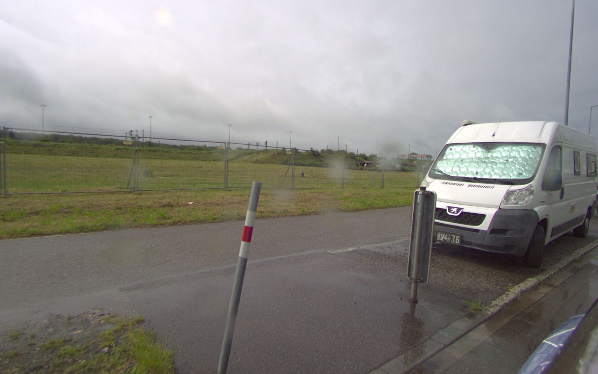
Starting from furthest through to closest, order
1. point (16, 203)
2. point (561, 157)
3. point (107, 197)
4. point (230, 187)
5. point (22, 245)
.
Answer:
point (230, 187)
point (107, 197)
point (16, 203)
point (561, 157)
point (22, 245)

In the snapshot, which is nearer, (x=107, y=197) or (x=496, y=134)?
(x=496, y=134)

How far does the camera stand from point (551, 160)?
217 inches

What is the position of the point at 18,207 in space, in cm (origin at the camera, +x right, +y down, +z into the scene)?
(-643, 45, 734)

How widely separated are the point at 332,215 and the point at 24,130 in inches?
357

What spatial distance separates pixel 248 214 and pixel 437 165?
14.3 feet

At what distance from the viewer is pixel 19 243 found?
4887mm

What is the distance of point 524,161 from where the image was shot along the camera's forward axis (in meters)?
5.63

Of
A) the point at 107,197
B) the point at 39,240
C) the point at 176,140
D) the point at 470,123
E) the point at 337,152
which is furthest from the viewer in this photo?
the point at 337,152

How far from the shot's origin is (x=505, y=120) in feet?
21.3

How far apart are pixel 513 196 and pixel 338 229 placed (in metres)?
3.29

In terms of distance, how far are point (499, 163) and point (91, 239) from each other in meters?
7.00

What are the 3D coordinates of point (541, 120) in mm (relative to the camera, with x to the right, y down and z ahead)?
(4416, -1165, 6048)

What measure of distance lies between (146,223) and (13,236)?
204 cm

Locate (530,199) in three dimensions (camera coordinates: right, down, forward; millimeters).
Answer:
(3535, 182, 5095)

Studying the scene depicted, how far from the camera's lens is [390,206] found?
11.3m

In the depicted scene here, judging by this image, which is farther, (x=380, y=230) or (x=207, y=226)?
(x=380, y=230)

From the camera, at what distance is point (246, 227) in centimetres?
675

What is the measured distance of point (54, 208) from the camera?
7001 millimetres

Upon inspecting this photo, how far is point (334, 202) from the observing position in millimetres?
11214

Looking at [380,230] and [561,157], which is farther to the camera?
[380,230]

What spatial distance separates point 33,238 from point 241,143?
918cm

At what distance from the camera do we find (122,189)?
11.4 m
